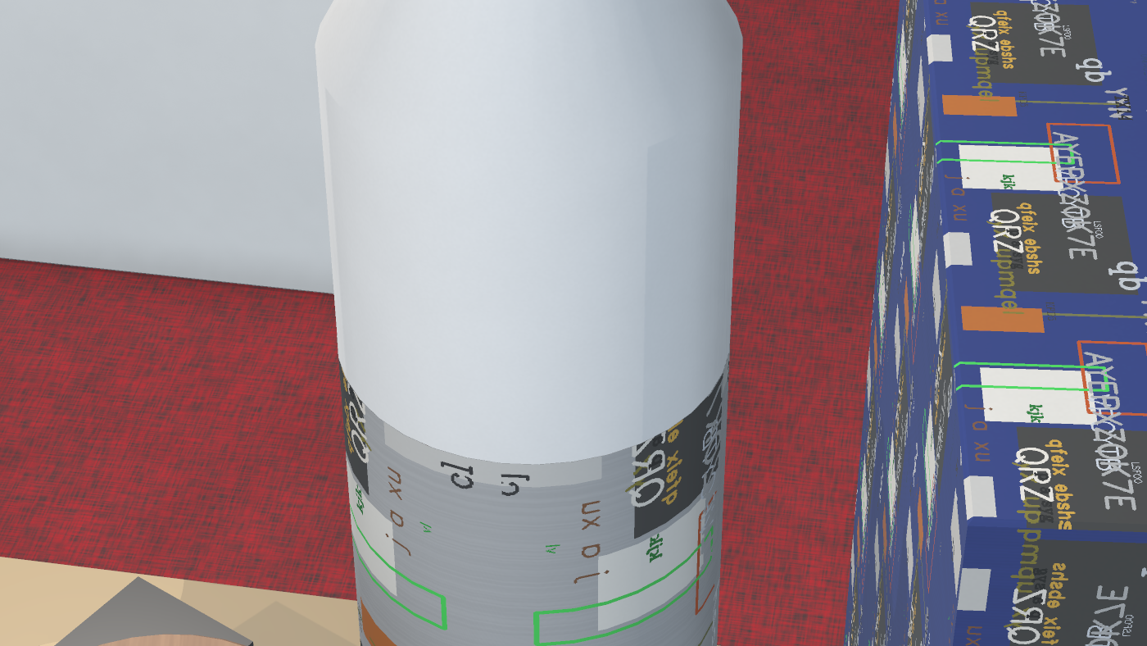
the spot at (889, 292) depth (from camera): 54.3 cm
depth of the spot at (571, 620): 59.6 cm
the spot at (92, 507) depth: 167.9 cm
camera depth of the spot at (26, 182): 182.4 cm
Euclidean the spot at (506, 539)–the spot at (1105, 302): 19.8 cm
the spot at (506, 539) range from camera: 57.9 cm
